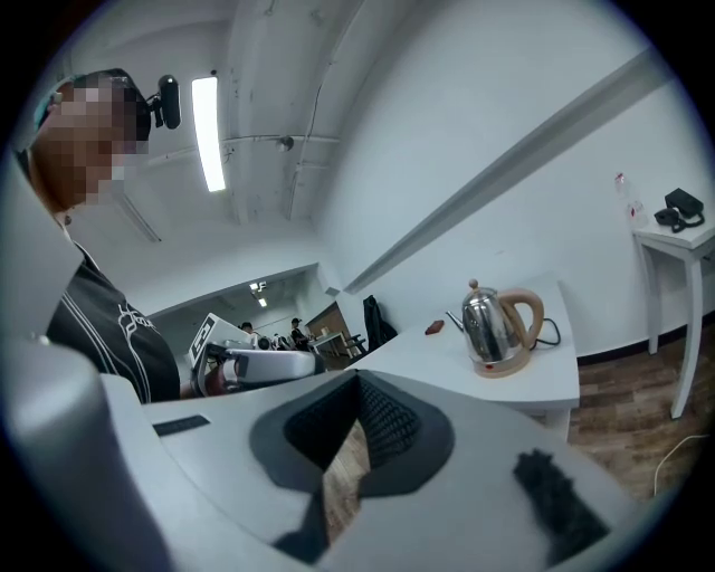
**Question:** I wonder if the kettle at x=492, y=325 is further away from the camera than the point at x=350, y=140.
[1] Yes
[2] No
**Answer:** 2

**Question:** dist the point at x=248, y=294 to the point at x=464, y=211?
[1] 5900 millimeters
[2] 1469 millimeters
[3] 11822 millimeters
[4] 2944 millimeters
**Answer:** 1

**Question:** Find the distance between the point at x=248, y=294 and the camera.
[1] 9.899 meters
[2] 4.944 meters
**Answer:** 2

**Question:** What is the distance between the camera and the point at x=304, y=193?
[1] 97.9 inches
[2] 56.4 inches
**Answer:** 1

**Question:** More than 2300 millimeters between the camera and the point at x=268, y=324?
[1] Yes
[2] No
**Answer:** 1

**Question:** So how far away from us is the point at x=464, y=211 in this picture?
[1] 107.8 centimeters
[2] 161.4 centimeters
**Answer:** 1

